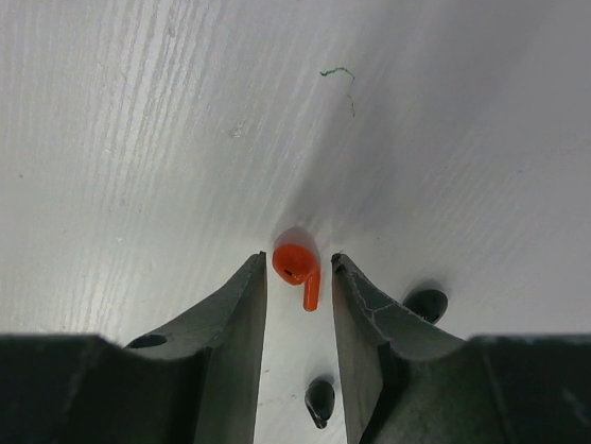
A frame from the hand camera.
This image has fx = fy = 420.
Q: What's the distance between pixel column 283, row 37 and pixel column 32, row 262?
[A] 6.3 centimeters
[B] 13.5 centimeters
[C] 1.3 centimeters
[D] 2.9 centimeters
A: B
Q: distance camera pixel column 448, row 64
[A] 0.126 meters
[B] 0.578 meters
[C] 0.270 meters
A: A
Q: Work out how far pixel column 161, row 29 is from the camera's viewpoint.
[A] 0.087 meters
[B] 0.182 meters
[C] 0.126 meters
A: C
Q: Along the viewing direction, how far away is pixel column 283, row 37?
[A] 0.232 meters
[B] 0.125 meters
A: B
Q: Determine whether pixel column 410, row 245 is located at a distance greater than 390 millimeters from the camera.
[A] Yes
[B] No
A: B
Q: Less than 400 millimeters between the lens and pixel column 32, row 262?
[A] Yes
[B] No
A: A
